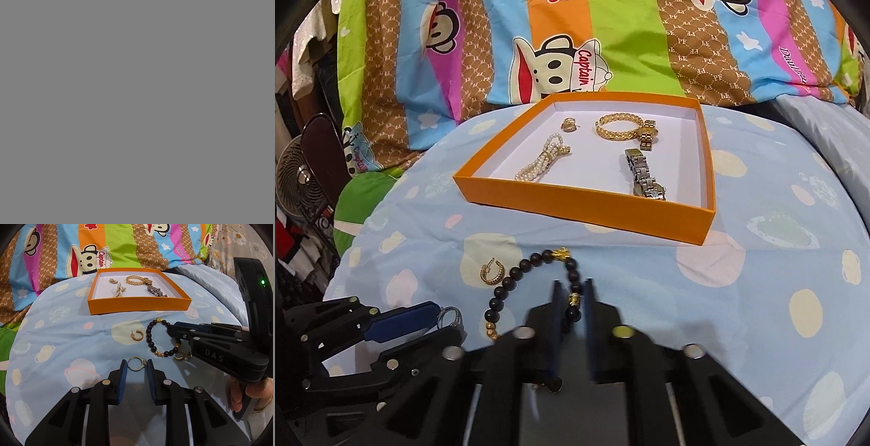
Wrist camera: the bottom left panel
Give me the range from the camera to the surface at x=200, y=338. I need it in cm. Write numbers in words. Nine centimetres.
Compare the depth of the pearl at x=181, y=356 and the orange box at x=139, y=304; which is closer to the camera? The pearl.
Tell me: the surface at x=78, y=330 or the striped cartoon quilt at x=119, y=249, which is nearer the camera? The surface at x=78, y=330.
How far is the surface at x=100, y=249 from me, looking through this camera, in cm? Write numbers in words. Thirty-four centimetres.
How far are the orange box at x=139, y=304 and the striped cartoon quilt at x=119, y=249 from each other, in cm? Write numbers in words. Forty-one centimetres.
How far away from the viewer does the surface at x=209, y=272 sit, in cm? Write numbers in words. Fifty centimetres.
